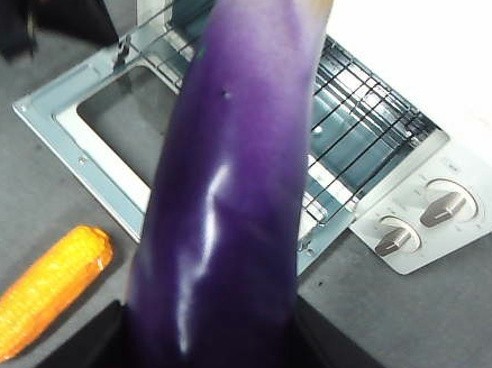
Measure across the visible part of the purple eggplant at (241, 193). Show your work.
Physical size: about 3.1 cm
Opposite edges: (153, 185), (301, 199)
Size in pixels = sqrt((301 - 153)^2 + (199 - 185)^2) = 149 px
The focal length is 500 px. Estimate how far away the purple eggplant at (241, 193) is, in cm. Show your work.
Depth = focal length * physical size / size in pixels = 500 * 3.1 / 149 = 10.4 cm
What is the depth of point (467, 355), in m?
0.469
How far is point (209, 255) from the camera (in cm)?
9.4
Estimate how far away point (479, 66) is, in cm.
33.7
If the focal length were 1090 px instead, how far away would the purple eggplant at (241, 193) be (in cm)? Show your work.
Depth = focal length * physical size / size in pixels = 1090 * 3.1 / 149 = 22.7 cm
